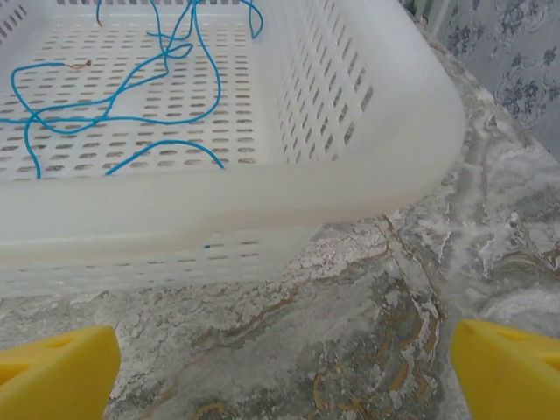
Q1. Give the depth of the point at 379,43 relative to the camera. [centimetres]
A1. 10.5 cm.

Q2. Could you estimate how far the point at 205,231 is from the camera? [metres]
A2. 0.060 m.

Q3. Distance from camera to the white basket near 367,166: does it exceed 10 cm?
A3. Nope.

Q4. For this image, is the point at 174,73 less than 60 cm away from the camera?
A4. Yep.

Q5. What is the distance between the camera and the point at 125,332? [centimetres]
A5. 14.7 cm.

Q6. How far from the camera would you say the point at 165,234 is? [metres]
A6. 0.059 m.

